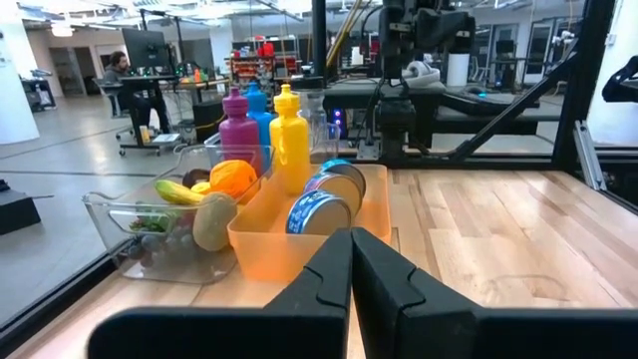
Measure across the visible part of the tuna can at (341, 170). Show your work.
Actual size ≈ 7.6 cm
Endpoints: (327, 161), (366, 186)
Size in pixels = √((366 - 327)² + (186 - 161)²) = 46 px
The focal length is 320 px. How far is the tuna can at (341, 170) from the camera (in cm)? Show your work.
Distance = focal length × actual size / size in pixels = 320 × 7.6 / 46 = 52.9 cm
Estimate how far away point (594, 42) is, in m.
0.593
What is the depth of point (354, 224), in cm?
49.7
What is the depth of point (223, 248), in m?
0.398
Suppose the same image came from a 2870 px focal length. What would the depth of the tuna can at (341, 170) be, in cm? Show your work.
Distance = focal length × actual size / size in pixels = 2870 × 7.6 / 46 = 474.2 cm
